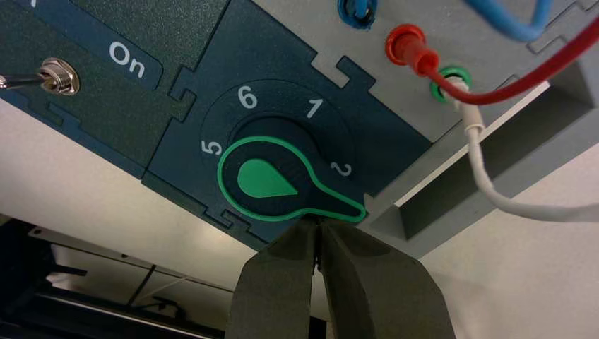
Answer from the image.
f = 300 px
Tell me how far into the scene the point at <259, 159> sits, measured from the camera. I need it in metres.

approx. 0.117 metres

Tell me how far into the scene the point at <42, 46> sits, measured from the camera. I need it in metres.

approx. 0.127 metres

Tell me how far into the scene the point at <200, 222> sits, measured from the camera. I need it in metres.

approx. 0.293 metres

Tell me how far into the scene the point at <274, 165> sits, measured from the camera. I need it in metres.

approx. 0.118 metres

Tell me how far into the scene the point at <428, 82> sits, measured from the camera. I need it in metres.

approx. 0.114 metres

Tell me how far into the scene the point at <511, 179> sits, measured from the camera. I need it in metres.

approx. 0.129 metres

